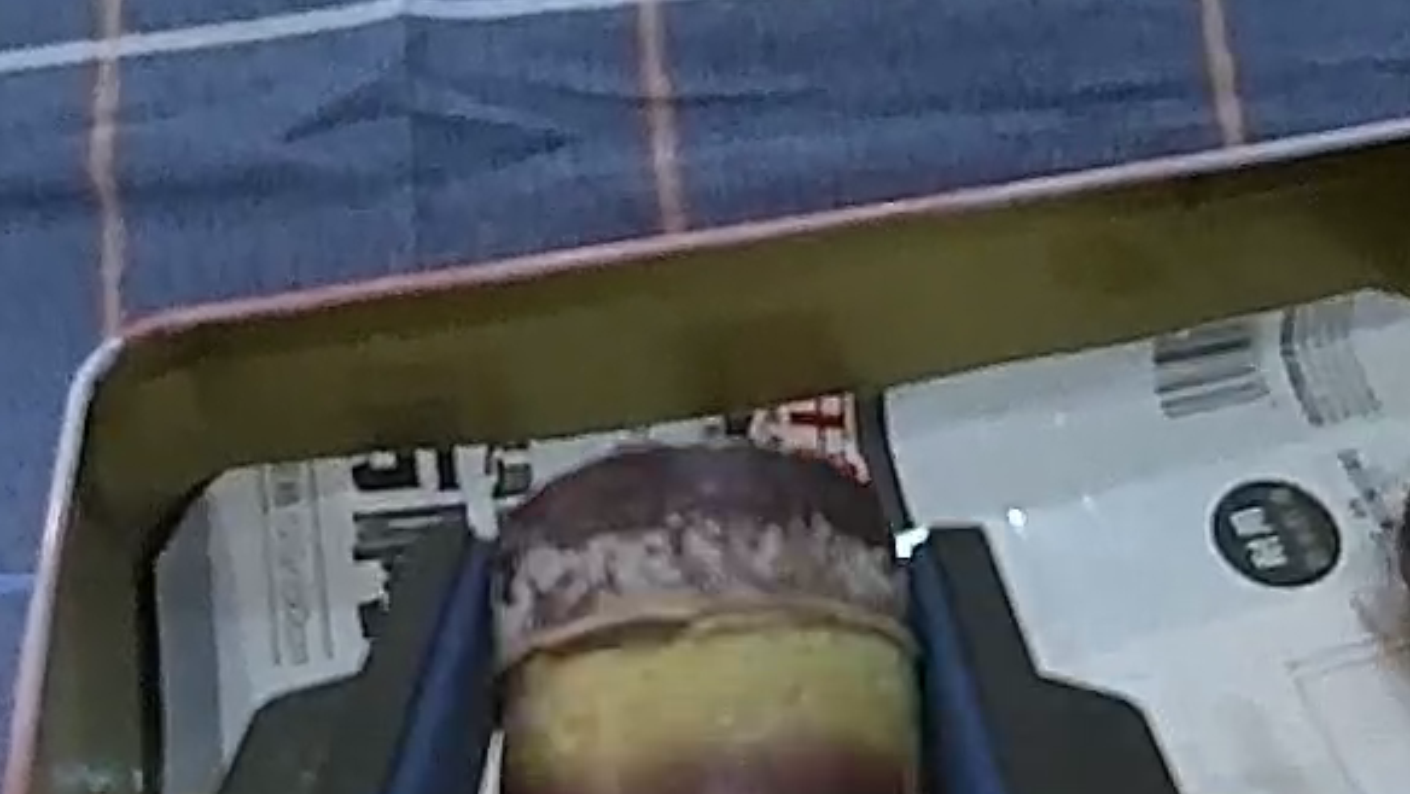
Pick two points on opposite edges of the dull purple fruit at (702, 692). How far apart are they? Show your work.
Real size: about 3.0 cm
Opposite edges: (502, 698), (917, 687)
Size in pixels = sqrt((917 - 502)^2 + (698 - 687)^2) = 415 px
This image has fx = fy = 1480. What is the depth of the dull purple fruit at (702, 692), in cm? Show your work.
Distance from the camera = focal length * real size / size in pixels = 1480 * 3.0 / 415 = 10.7 cm
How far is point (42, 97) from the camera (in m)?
0.228
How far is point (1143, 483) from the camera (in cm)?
20.1
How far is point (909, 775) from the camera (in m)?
0.097
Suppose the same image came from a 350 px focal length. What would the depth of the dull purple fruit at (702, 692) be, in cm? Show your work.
Distance from the camera = focal length * real size / size in pixels = 350 * 3.0 / 415 = 2.5 cm
